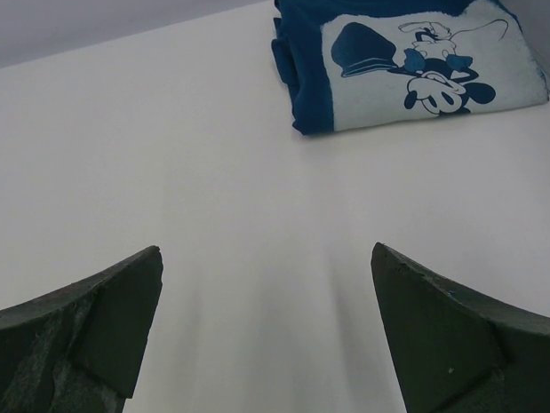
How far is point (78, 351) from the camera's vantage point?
0.272 feet

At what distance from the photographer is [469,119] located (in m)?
0.300

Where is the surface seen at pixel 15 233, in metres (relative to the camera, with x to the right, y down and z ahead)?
(-0.243, 0.025, 0.325)

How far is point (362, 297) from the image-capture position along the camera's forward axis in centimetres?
23.2

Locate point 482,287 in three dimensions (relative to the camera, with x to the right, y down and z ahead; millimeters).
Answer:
(133, 52, 221)

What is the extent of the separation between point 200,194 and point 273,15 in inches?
11.55

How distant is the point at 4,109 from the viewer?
45.4cm

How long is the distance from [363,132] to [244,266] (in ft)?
0.525

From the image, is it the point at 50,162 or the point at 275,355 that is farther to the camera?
the point at 50,162

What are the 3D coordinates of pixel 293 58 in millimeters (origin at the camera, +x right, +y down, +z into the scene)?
(18, -141, 330)

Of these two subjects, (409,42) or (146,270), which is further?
(409,42)

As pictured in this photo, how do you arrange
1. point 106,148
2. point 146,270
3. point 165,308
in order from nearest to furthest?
point 146,270
point 165,308
point 106,148

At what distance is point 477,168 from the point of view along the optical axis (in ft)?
0.892

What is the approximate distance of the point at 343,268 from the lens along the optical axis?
0.246 metres

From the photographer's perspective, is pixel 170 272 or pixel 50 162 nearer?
pixel 170 272

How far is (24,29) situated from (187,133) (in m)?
0.362

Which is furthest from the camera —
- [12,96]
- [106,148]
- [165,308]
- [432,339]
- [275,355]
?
[12,96]

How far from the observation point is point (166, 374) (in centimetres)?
22.8

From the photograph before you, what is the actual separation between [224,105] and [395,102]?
17.5 cm

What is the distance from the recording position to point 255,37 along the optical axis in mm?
436

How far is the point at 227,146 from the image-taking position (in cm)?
33.5

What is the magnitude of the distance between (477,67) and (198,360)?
13.24 inches

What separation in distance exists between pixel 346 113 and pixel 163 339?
23.2 cm
